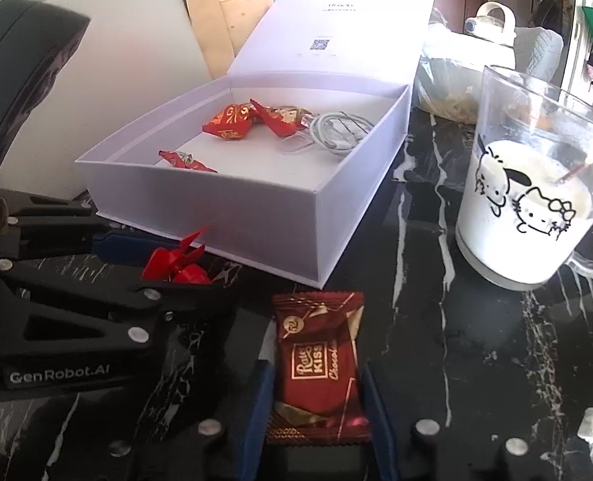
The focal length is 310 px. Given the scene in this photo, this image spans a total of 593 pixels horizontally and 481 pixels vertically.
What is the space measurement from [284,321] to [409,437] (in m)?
0.08

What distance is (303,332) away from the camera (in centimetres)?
13.0

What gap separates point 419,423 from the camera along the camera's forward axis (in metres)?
0.07

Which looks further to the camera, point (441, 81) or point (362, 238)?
point (441, 81)

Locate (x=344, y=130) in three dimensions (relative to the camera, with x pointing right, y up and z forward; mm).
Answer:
(41, 99, 259)

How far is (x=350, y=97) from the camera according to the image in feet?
0.99

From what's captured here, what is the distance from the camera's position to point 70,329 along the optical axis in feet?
0.23

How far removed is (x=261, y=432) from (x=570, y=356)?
0.17 m

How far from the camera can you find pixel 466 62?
10.61 inches

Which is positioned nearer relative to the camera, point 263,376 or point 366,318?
point 263,376

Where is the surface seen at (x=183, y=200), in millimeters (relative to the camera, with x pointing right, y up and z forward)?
(-64, 24, 166)

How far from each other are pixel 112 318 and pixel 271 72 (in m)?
0.32

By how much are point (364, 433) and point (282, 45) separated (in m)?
0.39

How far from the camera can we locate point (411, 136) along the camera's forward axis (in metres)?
0.30

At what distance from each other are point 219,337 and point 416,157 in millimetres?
230

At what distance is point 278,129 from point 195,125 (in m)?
0.12

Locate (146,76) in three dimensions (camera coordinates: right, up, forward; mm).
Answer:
(-184, 208, 306)

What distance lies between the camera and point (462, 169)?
0.809 feet

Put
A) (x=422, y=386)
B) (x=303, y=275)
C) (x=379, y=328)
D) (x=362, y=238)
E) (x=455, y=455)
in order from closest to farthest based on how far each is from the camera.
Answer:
1. (x=455, y=455)
2. (x=422, y=386)
3. (x=379, y=328)
4. (x=303, y=275)
5. (x=362, y=238)

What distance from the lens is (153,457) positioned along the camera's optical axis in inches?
2.39

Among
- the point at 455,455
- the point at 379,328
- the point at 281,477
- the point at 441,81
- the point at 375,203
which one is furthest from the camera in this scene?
the point at 441,81

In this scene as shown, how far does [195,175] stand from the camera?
0.15 meters

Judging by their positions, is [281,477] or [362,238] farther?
[362,238]
